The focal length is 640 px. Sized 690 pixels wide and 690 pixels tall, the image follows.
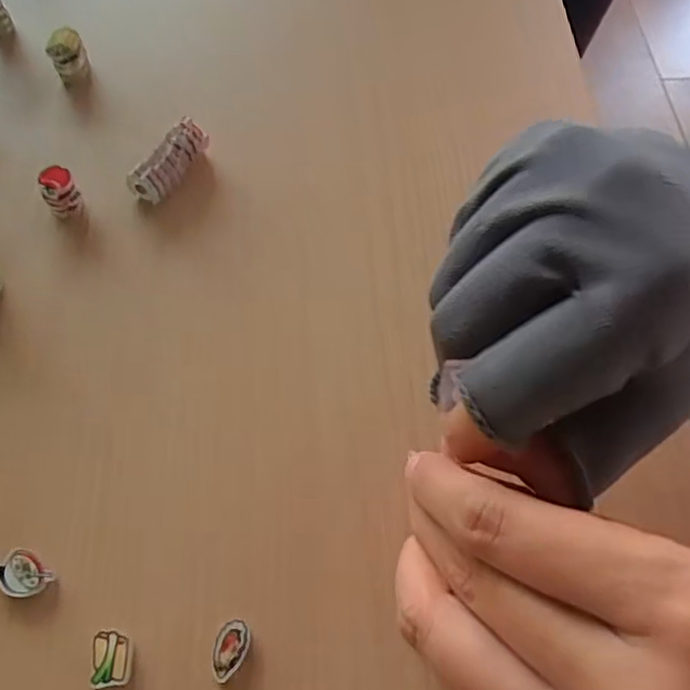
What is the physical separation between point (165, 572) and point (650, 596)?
0.432ft

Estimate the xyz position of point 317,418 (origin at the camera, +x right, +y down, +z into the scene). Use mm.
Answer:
(-9, 24, 213)

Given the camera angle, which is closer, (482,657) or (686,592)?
(686,592)

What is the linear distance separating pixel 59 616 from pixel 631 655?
150mm

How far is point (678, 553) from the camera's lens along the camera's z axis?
12.4cm

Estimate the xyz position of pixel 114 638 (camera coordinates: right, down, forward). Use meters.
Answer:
(-0.065, 0.083, 0.180)

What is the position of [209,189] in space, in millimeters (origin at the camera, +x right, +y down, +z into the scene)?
(-54, -62, 254)

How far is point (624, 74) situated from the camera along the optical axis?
1267 millimetres

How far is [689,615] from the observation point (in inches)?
4.55

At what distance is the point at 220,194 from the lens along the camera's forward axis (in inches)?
10.00

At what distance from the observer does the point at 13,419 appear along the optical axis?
0.682 ft

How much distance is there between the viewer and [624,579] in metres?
0.123

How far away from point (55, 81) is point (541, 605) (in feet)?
0.905

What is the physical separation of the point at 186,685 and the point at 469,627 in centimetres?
8.4

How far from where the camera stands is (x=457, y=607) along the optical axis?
14.9 centimetres

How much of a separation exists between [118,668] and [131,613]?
14 mm

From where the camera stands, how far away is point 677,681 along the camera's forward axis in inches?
4.49

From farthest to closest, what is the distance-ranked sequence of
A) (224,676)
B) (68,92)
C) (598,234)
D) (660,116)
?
(660,116)
(68,92)
(224,676)
(598,234)

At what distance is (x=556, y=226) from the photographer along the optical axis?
0.475ft

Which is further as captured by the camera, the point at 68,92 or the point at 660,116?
the point at 660,116

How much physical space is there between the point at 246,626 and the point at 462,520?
0.080 metres

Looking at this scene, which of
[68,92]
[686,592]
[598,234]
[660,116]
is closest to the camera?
[686,592]

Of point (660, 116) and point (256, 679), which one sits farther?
point (660, 116)
